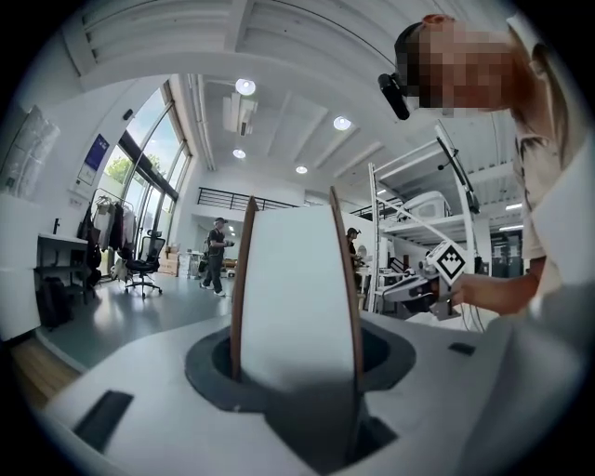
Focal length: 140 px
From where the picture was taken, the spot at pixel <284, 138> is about 5.35 metres away.
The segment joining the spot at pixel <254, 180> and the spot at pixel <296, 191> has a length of 2.23 metres.
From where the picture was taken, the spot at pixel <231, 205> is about 5.96 metres away.
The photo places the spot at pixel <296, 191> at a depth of 7.28 metres.
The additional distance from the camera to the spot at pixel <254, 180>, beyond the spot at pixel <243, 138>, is 1.43 metres.
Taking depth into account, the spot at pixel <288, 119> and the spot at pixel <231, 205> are 4.37 metres apart.
